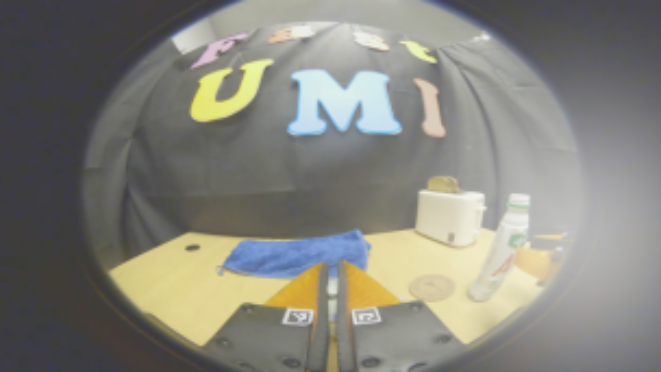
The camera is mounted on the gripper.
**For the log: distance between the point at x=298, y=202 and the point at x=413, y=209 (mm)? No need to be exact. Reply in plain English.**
Best guess: 416 mm.

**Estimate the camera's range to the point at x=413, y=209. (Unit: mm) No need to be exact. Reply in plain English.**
Roughly 560 mm from the viewpoint.

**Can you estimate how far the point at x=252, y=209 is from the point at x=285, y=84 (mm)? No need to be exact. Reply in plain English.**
~530 mm

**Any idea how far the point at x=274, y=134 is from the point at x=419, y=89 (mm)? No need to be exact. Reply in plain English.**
Straight line: 629 mm.

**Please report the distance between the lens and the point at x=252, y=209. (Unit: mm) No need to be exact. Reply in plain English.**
The camera is 513 mm from the point at x=252, y=209.

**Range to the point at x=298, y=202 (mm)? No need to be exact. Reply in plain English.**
Around 524 mm.

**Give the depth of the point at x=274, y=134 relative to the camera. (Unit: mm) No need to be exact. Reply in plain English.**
Approximately 503 mm.

